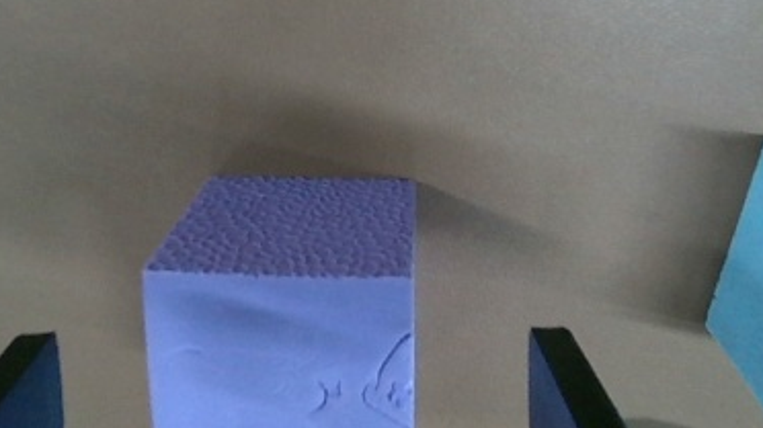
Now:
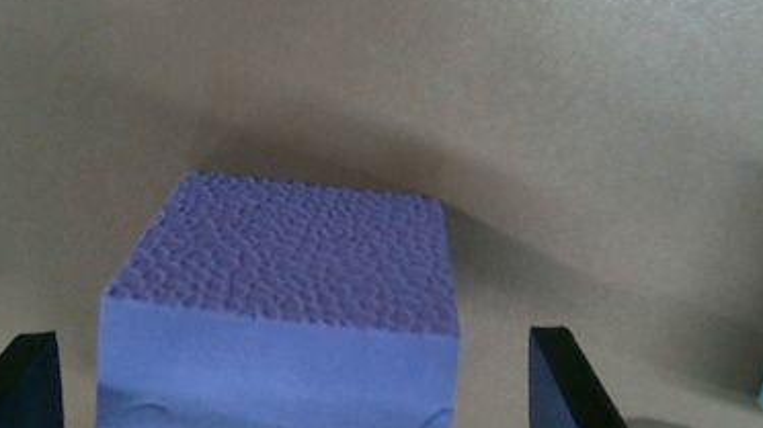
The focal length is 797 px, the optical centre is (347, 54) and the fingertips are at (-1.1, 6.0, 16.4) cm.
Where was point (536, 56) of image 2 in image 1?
[491, 50]
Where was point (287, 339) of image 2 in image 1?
[282, 290]
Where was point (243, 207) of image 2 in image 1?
[252, 200]
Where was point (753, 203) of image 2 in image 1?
[676, 159]
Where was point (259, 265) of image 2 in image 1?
[262, 240]
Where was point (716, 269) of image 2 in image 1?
[652, 216]
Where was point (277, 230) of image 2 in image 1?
[279, 214]
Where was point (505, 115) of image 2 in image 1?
[472, 98]
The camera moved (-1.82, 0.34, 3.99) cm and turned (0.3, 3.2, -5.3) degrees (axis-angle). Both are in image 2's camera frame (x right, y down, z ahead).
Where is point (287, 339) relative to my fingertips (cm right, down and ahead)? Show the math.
In image 1: (282, 290)
Lens distortion: small
Without the rotation = (282, 290) rotated by (-0.3, -3.2, 5.3) degrees = (215, 287)
Shift in x = 215 - 287 = -72 px
Pixels from centre = 215 - 347 = -132 px
Depth = (focal length * move right - pixels from centre * move ahead) / shift = (797 * (-1.82) - (-132) * 3.99) / (-72) = (-1450.54 - (-526.68)) / (-72) = -923.86 / (-72) = 12.8 cm
Right of the camera = (x - centre x) * depth / focal length = (287 - 347) * 12.8 / 797 = -1.0 cm
Down from the camera = (y - centre y) * depth / focal length = (339 - 54) * 12.8 / 797 = 4.6 cm
Offset = (right, down, depth) - fingertips = (-1.0, 4.6, 12.8) - (-1.1, 6.0, 16.4) = (0.1, -1.4, -3.6) cm
Would closing now pinch that exact spot? maybe
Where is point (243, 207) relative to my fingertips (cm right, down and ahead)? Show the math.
In image 1: (252, 200)
Lens distortion: small
Without the rotation = (252, 200) rotated by (-0.3, -3.2, 5.3) degrees = (193, 194)
Shift in x = 193 - 243 = -50 px
Pixels from centre = 193 - 347 = -154 px
Depth = (focal length * move right - pixels from centre * move ahead) / shift = (797 * (-1.82) - (-154) * 3.99) / (-50) = (-1450.54 - (-614.46)) / (-50) = -836.08 / (-50) = 16.7 cm
Right of the camera = (x - centre x) * depth / focal length = (243 - 347) * 16.7 / 797 = -2.2 cm
Down from the camera = (y - centre y) * depth / focal length = (207 - 54) * 16.7 / 797 = 3.2 cm
Offset = (right, down, depth) - fingertips = (-2.2, 3.2, 16.7) - (-1.1, 6.0, 16.4) = (-1.1, -2.8, 0.3) cm
Would closing now pinch that exact spot? no
